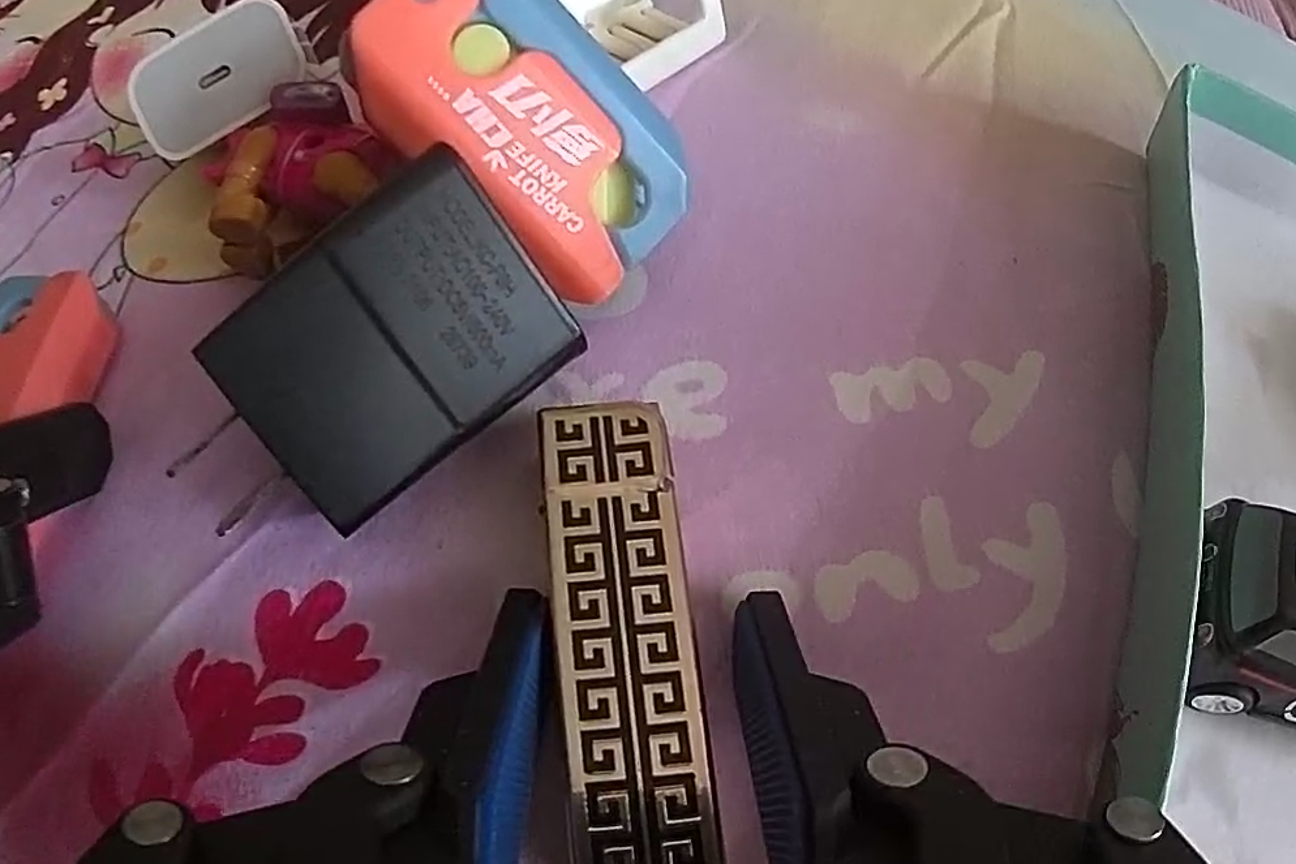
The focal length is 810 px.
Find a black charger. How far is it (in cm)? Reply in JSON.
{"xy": [412, 325], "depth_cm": 11.6}
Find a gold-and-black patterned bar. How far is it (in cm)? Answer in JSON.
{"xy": [644, 824], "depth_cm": 9.6}
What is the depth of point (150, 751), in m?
0.108
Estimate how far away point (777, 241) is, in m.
0.162
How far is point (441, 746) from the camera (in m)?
0.086
